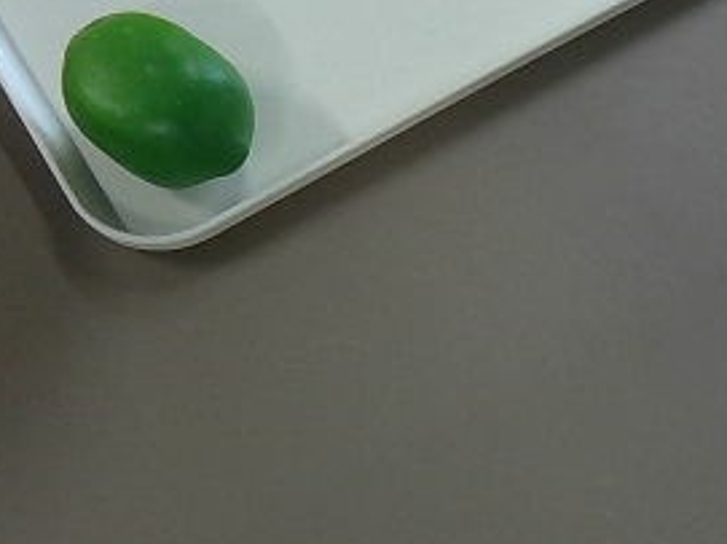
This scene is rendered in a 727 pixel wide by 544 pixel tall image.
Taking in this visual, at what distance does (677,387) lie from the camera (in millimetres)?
396

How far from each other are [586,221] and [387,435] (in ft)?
0.337

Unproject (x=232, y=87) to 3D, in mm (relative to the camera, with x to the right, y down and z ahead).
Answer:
(-42, -60, 423)

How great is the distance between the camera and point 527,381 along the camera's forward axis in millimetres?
403

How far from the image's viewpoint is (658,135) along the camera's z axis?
1.447 feet

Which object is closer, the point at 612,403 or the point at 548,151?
the point at 612,403

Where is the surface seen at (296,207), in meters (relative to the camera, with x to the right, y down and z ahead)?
(-0.023, -0.022, 0.442)

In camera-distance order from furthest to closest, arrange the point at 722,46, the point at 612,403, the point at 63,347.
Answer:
1. the point at 722,46
2. the point at 63,347
3. the point at 612,403

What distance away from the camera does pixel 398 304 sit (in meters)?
0.421

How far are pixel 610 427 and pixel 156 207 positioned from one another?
173mm

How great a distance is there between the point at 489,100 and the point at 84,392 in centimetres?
17.4

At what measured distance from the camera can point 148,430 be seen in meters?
0.410

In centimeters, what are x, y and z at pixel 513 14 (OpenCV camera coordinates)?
(5.6, -9.4, 46.6)

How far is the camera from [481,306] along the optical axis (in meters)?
0.417

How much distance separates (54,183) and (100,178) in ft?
0.057

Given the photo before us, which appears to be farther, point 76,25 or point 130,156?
point 76,25

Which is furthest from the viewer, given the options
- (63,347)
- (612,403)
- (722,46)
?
(722,46)

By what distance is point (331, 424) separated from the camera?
15.87 inches

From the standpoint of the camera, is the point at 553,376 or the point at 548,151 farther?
the point at 548,151

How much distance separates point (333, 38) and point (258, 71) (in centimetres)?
3.0

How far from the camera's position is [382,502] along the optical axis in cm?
38.9

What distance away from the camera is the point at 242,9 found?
1.573 ft
